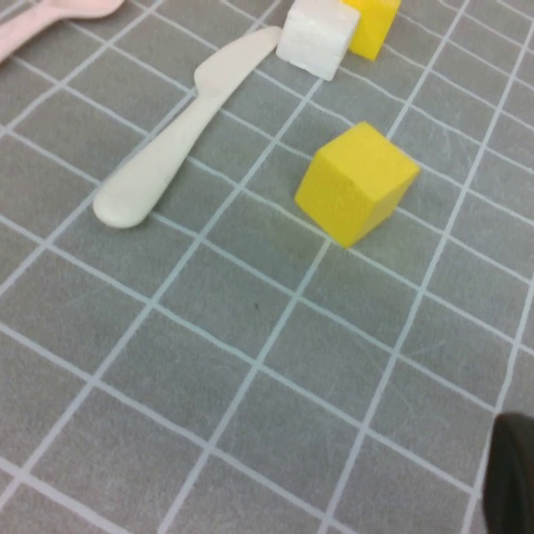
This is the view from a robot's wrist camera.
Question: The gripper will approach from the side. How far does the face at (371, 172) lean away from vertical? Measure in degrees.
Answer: 88°

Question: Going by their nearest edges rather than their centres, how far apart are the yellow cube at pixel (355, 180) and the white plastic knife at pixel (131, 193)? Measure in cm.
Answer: 5.1 centimetres

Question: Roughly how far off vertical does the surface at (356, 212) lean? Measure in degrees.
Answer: 1°

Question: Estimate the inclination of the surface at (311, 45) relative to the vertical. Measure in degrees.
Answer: 6°

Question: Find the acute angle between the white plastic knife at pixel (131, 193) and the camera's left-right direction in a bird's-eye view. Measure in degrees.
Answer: 67°

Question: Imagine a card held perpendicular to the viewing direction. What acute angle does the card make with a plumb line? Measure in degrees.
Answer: 52°

